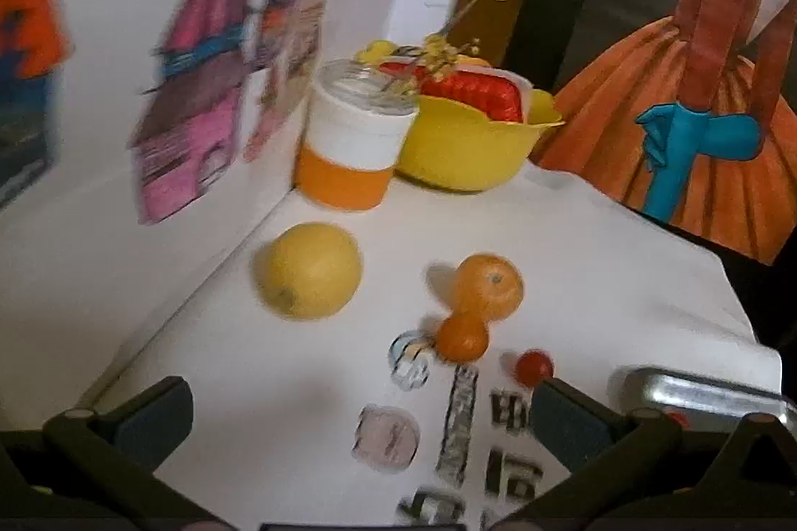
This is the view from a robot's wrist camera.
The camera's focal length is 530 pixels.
If this photo were rotated 180 degrees, which side of the orange fruit at pixel (486, 285) would the tan round fruit at pixel (311, 269) be on: right or left? Answer in JSON.
Answer: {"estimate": "right"}
To separate the tan round fruit at pixel (311, 269) from the orange fruit at pixel (486, 285) by inserting the gripper between them, on which side of the tan round fruit at pixel (311, 269) does it enter in the image, right or left? Answer in JSON.
Answer: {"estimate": "right"}
